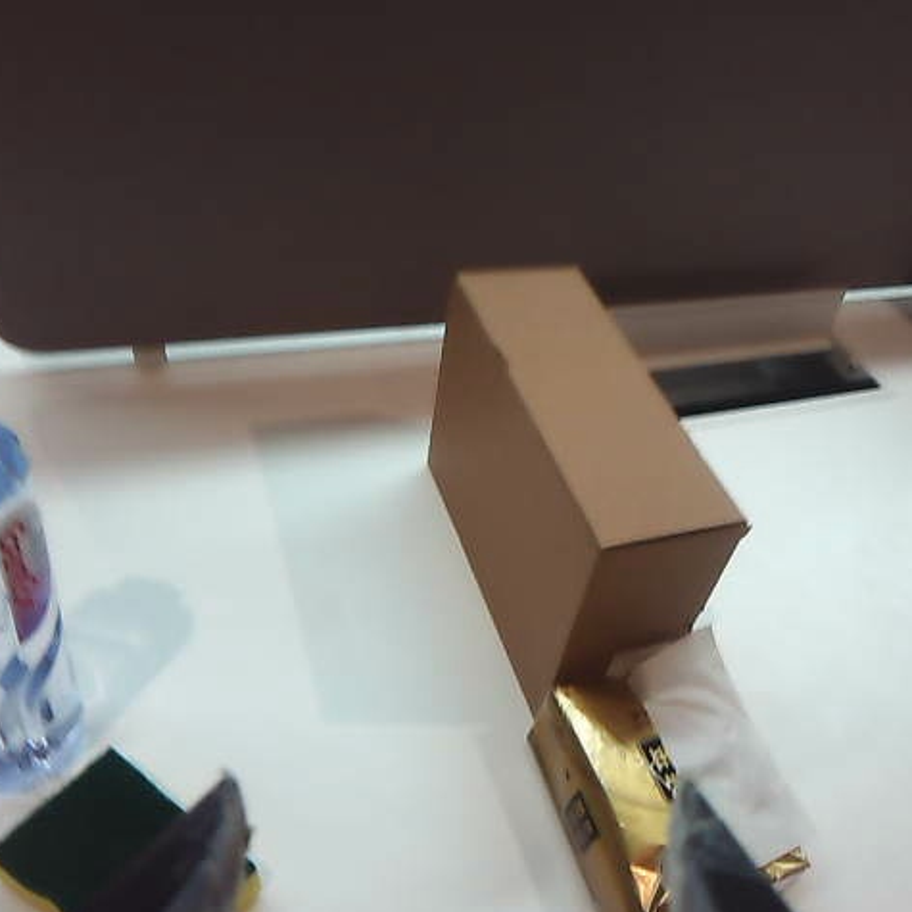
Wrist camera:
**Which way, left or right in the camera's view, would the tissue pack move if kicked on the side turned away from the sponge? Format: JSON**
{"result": "left"}

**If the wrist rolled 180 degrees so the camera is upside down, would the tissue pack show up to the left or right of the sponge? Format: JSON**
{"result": "left"}

